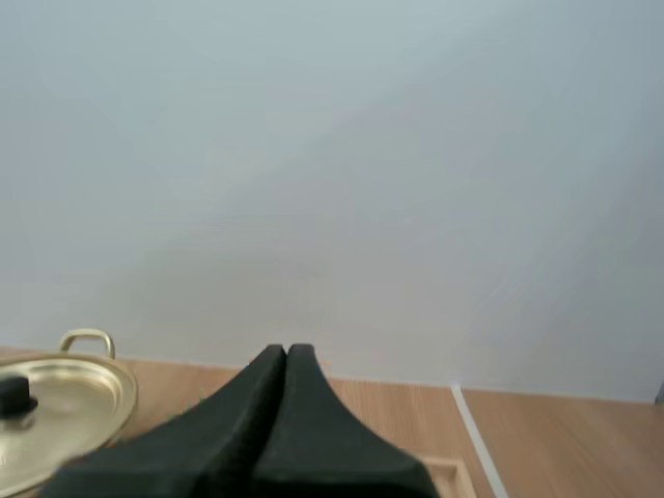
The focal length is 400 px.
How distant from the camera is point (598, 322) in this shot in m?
0.48

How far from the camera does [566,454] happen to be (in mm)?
411

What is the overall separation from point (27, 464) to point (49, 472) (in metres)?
0.02

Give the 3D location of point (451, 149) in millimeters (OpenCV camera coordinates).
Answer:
(122, -108, 418)

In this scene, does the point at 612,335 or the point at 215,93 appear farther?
the point at 612,335

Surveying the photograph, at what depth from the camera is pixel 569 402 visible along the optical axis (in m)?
0.50

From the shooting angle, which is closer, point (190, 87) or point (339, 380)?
point (190, 87)

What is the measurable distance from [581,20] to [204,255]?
45.4 cm

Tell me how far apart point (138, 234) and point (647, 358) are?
634 mm

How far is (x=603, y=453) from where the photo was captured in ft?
1.37

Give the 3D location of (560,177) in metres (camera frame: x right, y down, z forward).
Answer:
(0.240, -0.080, 0.423)

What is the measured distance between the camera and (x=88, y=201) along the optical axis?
1.490 feet

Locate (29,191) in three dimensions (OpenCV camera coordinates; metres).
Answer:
(-0.349, -0.071, 0.455)

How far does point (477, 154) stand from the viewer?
0.42 meters

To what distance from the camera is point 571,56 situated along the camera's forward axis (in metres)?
0.39

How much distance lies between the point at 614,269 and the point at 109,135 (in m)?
0.58

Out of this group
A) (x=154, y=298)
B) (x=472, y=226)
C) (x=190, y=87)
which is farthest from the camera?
(x=154, y=298)

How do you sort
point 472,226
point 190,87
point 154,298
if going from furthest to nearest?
point 154,298
point 472,226
point 190,87

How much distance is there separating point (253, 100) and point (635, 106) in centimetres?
38.3

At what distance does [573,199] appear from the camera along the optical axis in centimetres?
43.0

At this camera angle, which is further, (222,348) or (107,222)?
(222,348)

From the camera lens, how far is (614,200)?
429mm

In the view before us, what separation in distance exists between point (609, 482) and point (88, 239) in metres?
0.61
